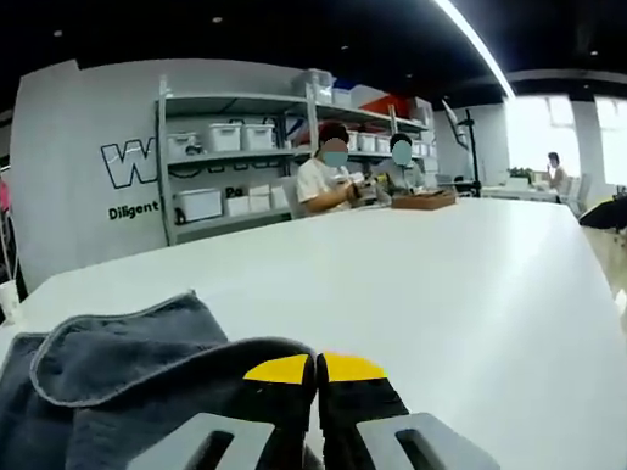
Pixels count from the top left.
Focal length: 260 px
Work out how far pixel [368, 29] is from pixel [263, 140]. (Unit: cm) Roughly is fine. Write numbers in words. One hundred ninety-five centimetres.
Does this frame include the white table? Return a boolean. True
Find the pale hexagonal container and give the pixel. Not in the image.
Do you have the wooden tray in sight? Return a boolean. True
